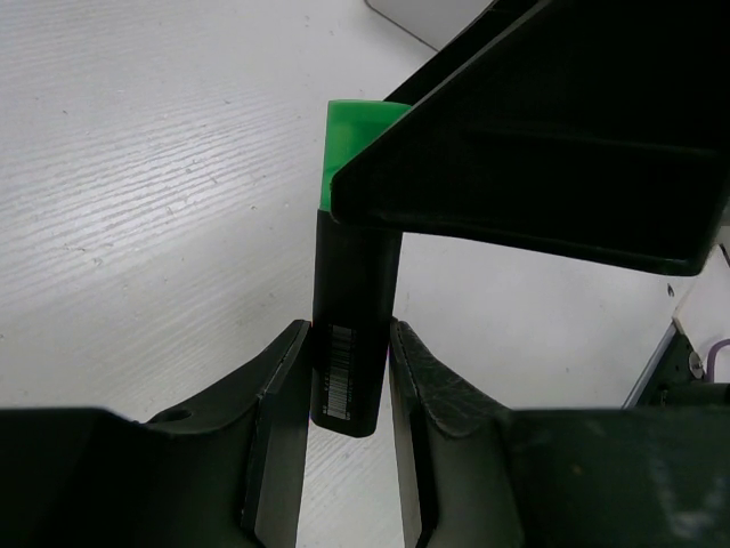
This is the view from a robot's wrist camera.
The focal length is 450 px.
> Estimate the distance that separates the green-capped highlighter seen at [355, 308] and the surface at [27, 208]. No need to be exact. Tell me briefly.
Around 16cm.
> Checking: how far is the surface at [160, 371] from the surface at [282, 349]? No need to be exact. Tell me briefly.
~13cm
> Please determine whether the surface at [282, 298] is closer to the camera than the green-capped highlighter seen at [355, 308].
no
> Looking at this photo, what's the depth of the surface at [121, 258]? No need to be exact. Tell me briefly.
Approximately 21cm.
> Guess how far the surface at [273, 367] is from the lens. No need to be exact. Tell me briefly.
Looks like 10cm.
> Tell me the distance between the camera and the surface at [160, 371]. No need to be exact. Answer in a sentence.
The surface at [160, 371] sits about 21cm away.
